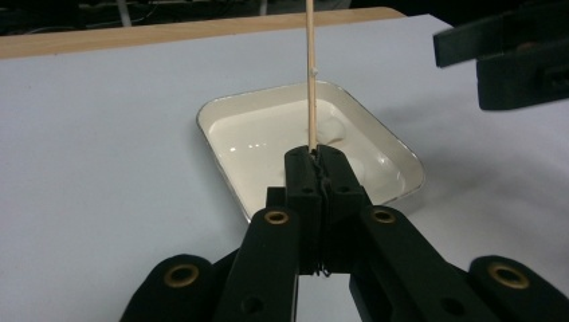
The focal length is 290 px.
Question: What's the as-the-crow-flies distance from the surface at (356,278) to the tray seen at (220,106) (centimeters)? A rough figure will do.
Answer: Just about 21 cm.

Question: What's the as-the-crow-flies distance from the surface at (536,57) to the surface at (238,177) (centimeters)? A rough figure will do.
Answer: Just about 18 cm.

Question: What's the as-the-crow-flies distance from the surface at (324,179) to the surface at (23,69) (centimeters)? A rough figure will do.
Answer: Just about 34 cm.

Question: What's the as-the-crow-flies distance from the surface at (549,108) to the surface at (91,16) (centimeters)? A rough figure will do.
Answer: Just about 200 cm.

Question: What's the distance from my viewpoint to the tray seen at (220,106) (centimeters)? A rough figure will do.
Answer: I'd estimate 26 cm.

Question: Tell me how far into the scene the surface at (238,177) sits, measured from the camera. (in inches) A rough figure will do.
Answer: The depth is 9 in.

